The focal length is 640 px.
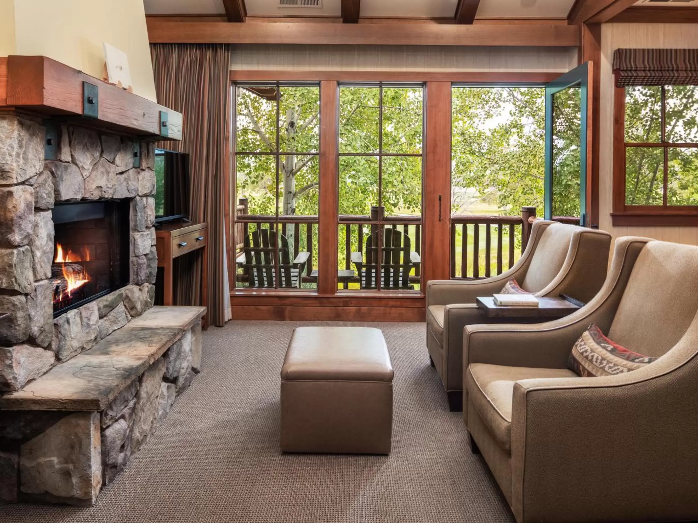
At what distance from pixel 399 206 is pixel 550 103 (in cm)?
317

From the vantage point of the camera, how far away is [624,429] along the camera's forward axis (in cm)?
195

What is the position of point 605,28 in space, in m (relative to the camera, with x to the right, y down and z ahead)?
(2.12, -1.92, 5.30)

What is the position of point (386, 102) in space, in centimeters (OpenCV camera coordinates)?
(47, -198, 797)

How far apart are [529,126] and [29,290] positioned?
8.73 metres

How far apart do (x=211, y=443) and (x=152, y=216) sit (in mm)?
1633

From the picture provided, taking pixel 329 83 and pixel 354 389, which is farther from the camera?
pixel 329 83

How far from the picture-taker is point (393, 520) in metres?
2.23

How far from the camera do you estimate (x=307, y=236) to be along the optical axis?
6194 mm

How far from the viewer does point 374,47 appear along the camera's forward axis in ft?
18.2

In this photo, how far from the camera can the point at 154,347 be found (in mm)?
3011

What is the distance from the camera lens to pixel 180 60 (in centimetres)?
543

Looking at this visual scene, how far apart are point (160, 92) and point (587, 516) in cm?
474

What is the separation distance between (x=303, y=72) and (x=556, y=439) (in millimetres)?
4323

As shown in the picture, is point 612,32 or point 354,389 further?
point 612,32

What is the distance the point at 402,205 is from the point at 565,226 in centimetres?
485

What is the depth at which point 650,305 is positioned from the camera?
7.94 ft

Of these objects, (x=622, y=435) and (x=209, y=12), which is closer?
(x=622, y=435)

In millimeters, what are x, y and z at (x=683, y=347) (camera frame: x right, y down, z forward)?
(1042, 267, 2000)

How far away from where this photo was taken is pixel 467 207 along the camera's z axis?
34.4ft

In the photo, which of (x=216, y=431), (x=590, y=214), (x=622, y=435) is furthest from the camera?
(x=590, y=214)

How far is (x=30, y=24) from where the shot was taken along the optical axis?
7.84 feet

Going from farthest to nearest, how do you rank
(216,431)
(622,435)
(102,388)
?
1. (216,431)
2. (102,388)
3. (622,435)
